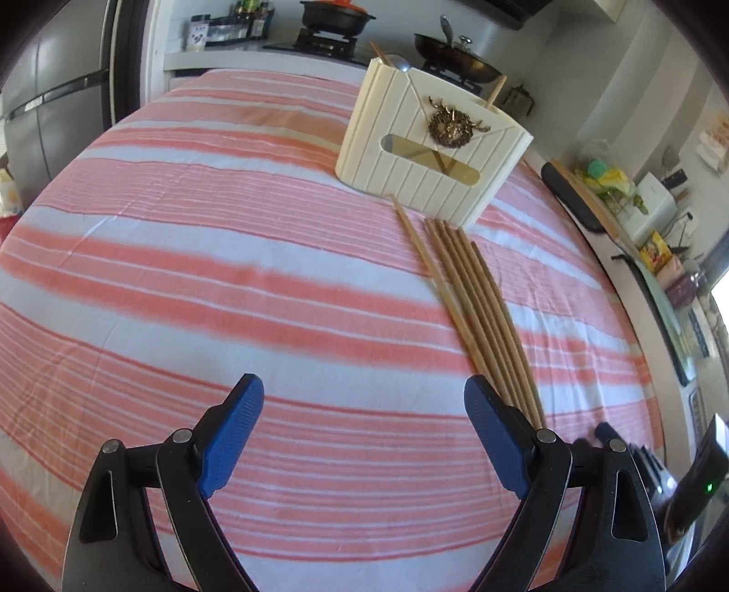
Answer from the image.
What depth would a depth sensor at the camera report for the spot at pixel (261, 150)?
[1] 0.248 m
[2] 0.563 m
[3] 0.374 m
1
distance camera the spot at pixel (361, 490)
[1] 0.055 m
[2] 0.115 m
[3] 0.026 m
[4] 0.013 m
2
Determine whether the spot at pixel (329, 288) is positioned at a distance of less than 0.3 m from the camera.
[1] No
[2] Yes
2
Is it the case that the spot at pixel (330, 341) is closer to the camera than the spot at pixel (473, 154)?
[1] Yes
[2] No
1
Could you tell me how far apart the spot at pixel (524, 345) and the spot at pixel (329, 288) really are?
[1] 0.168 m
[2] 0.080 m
1
